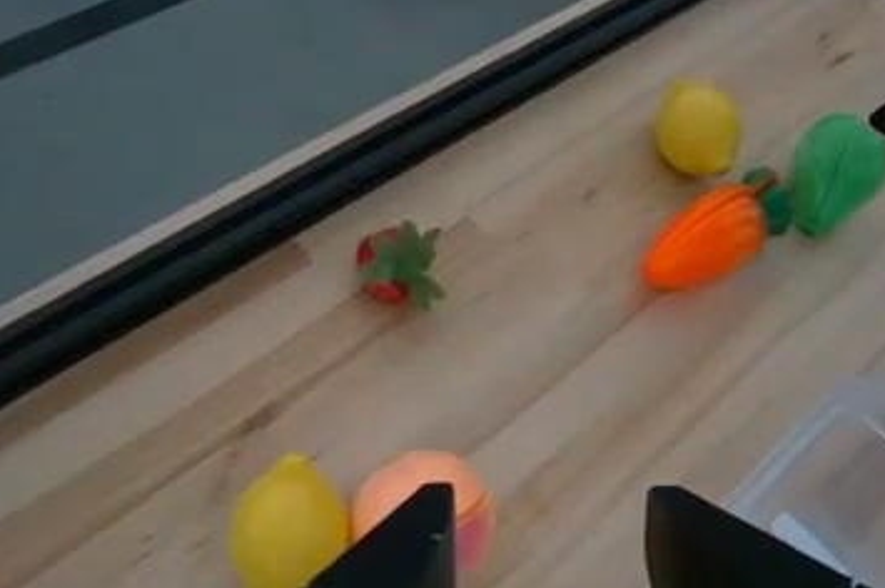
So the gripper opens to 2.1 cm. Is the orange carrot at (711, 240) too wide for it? Yes.
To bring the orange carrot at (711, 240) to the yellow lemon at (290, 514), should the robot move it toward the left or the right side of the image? Left.
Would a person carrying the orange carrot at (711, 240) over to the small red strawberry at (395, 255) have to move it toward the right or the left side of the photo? Left.
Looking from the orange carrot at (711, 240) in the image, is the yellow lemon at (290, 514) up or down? Down.
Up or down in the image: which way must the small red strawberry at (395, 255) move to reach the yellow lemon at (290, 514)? Down.
